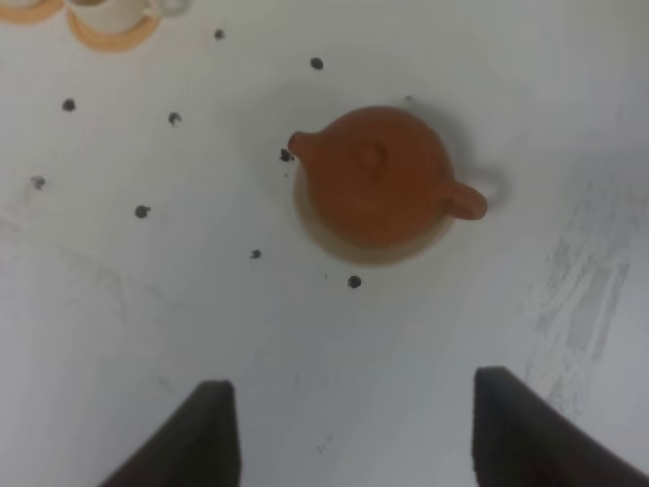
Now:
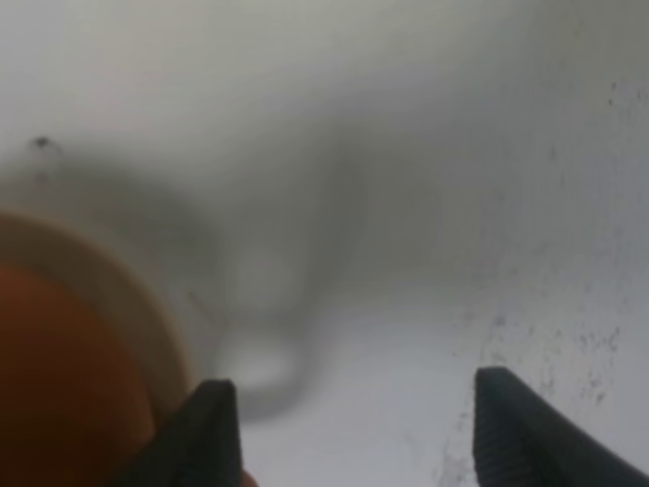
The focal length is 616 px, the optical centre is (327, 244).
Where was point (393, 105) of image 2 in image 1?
[549, 92]
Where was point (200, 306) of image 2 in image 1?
[459, 162]
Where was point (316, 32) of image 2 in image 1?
[519, 64]
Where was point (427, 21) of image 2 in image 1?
[566, 62]
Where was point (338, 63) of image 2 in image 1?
[527, 75]
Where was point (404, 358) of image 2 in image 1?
[544, 194]
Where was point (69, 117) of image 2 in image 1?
[420, 88]
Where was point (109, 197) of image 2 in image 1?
[430, 117]
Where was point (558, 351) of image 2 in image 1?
[617, 200]
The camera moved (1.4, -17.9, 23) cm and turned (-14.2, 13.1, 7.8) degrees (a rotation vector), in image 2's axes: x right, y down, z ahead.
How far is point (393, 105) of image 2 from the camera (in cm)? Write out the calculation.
Match in image 1: (549, 92)
Lens distortion: small
With the camera's turn undone = (549, 92) rotated by (14.2, -13.1, -7.8) degrees = (380, -93)
Shift in y = -93 - 105 = -198 px
Pixels from centre = -93 - 244 = -337 px
Depth = (focal length * move down - pixels from centre * move ahead) / shift = (616 * (-17.9) - (-337) * 23) / (-198) = (-11026.4 - (-7751)) / (-198) = -3275.4 / (-198) = 16.5 cm
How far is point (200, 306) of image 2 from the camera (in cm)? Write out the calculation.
Match in image 1: (459, 162)
Lens distortion: small
With the camera's turn undone = (459, 162) rotated by (14.2, -13.1, -7.8) degrees = (296, -7)
Shift in y = -7 - 306 = -313 px
Pixels from centre = -7 - 244 = -251 px
Depth = (focal length * move down - pixels from centre * move ahead) / shift = (616 * (-17.9) - (-251) * 23) / (-313) = (-11026.4 - (-5773)) / (-313) = -5253.4 / (-313) = 16.8 cm
